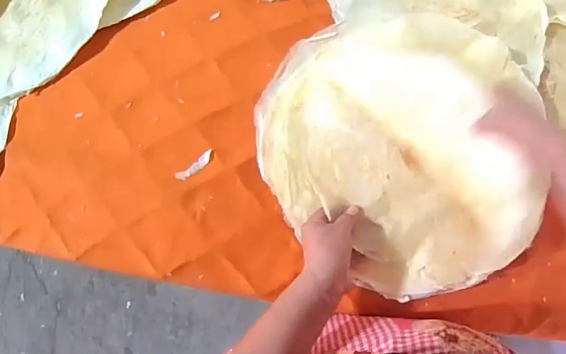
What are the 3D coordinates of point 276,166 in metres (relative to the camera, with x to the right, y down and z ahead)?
(-0.008, -0.013, 0.557)

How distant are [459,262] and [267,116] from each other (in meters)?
0.326

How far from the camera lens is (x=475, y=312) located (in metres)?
0.543

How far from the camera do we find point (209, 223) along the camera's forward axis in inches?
21.70

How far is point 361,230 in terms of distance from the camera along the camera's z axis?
21.00 inches

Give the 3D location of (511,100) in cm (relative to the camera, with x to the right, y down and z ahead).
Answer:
(23.9, -9.1, 41.8)

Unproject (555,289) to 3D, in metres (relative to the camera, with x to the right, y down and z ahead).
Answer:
(0.429, 0.169, 0.574)

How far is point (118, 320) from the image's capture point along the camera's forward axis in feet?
4.069

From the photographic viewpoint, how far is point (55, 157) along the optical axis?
57.5 cm

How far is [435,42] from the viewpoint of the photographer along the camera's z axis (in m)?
0.590

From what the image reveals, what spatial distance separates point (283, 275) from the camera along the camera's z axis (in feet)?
1.825

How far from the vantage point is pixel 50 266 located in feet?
4.179

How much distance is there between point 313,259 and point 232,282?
135 mm

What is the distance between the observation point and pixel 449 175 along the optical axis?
51.8 cm
